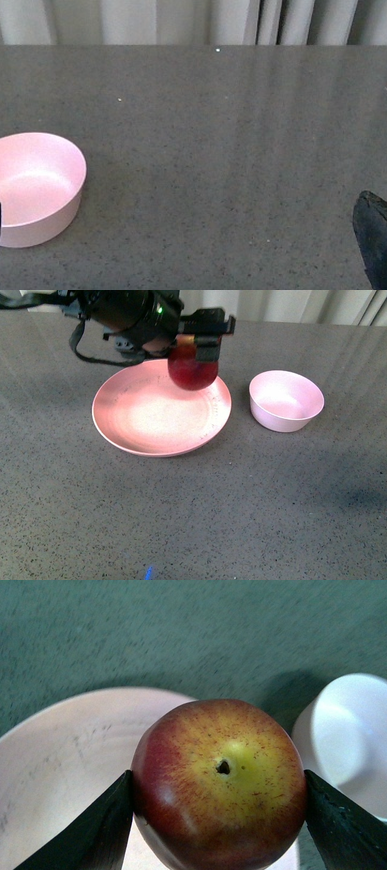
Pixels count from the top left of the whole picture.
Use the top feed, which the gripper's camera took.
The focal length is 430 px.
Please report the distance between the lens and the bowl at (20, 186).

roughly 0.417 m

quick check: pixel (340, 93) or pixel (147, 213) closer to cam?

pixel (147, 213)

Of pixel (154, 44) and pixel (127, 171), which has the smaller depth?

pixel (127, 171)

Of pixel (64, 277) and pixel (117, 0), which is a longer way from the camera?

pixel (117, 0)

